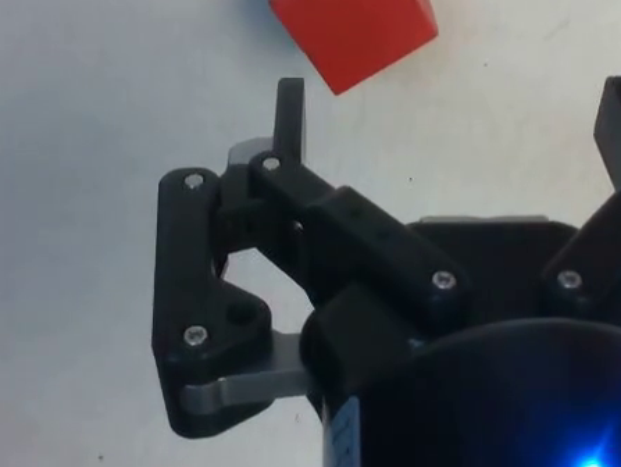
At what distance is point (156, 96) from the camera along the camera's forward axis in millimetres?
405

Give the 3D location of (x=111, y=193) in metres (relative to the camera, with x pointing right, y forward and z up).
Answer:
(-0.102, 0.439, 0.020)

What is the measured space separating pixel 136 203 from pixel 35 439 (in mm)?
204

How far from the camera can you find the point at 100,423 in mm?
546

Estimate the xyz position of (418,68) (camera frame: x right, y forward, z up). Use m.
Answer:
(0.051, 0.396, 0.078)

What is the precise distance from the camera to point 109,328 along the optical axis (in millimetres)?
497

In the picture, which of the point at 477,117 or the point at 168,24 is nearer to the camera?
the point at 168,24

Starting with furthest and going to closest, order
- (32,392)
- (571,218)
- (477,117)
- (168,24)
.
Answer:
(32,392) → (571,218) → (477,117) → (168,24)

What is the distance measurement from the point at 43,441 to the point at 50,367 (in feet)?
0.23

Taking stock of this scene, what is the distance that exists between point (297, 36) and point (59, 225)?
18.7cm

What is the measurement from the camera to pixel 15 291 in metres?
0.48

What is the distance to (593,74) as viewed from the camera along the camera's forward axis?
1.305ft

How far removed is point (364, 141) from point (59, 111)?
0.484 feet

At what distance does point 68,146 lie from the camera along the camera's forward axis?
422 mm

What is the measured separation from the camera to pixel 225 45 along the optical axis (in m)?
0.39

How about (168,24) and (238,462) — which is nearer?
(168,24)

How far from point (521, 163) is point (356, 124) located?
89 mm

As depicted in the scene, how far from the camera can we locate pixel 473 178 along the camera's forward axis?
1.422 ft

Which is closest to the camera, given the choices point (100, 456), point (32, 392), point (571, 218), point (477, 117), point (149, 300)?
point (477, 117)

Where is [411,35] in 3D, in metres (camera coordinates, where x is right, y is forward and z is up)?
(0.040, 0.332, 0.079)

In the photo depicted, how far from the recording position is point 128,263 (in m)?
0.47

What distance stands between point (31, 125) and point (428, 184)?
0.20m

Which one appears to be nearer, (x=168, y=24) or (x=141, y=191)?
(x=168, y=24)
